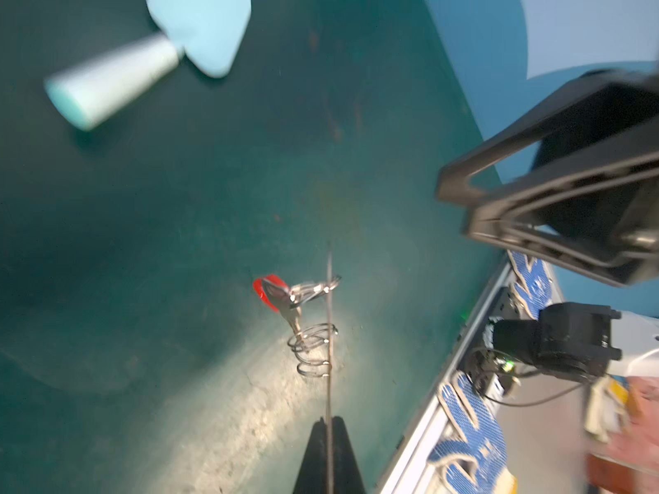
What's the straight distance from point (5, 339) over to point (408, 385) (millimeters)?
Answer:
364mm
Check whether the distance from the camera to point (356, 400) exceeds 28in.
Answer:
No
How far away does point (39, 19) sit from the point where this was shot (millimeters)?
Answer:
208mm
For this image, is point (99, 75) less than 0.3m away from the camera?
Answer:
Yes
